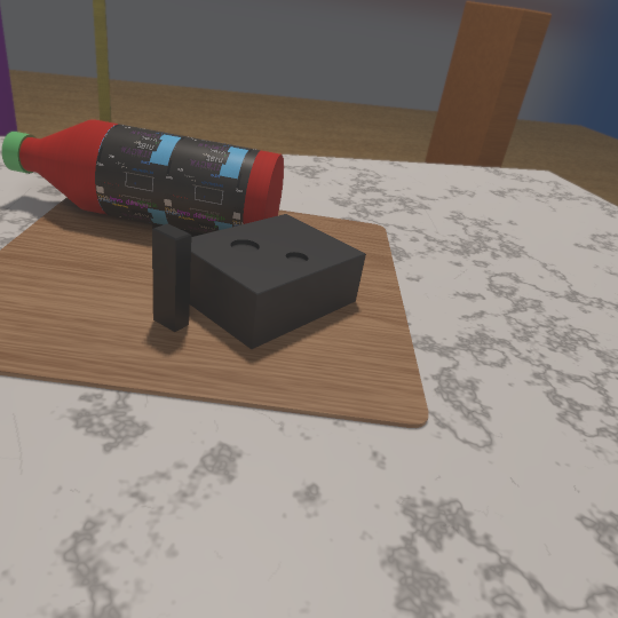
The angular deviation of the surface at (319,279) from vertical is 0 deg.
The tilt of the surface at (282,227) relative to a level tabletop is 0 deg.
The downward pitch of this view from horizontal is 31 deg.
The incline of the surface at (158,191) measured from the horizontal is 84 deg.
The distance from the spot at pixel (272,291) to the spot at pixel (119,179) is 17 centimetres.
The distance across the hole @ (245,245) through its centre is 2 centimetres.
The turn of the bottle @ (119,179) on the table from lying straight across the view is 9 deg.
